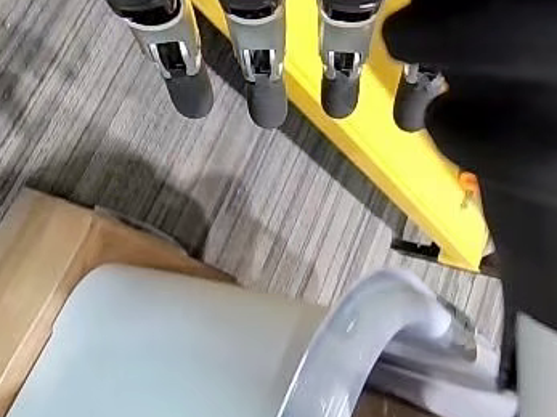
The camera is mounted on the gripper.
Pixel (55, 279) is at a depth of 396mm.
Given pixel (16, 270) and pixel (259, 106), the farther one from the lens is pixel (16, 270).
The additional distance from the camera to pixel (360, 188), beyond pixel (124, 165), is 380mm.
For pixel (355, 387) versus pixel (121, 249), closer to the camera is pixel (355, 387).
